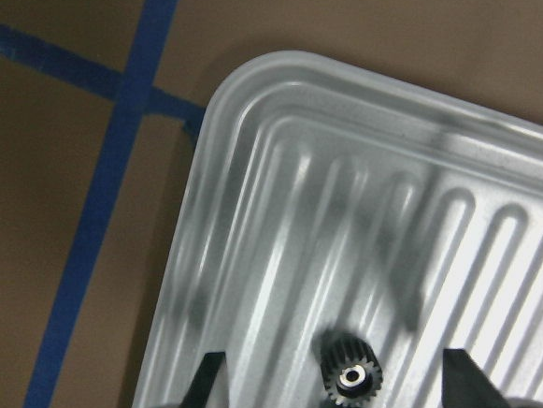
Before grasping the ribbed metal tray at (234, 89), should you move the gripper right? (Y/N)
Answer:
N
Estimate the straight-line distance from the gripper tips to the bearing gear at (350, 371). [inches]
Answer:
0.3 inches
